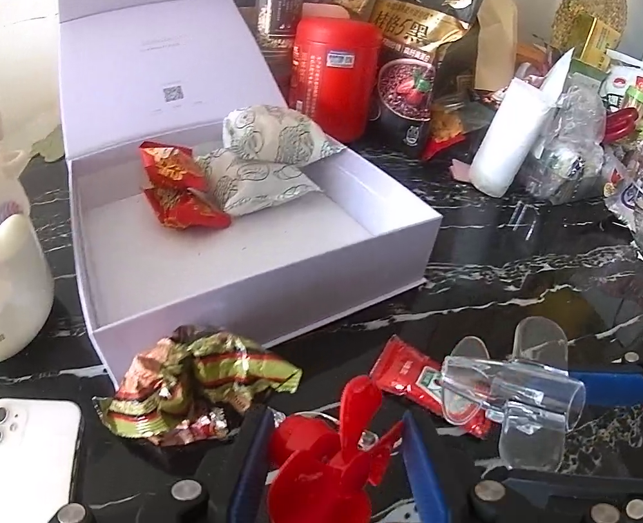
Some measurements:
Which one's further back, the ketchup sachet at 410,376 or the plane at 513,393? the ketchup sachet
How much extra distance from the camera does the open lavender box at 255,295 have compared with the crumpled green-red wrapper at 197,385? 47 mm
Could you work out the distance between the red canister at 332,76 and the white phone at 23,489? 461 mm
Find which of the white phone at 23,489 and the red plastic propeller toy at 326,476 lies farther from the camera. the white phone
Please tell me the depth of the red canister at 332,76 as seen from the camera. 419 mm
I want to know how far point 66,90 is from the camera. 309 mm
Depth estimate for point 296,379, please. 156 mm
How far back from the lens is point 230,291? 190 mm
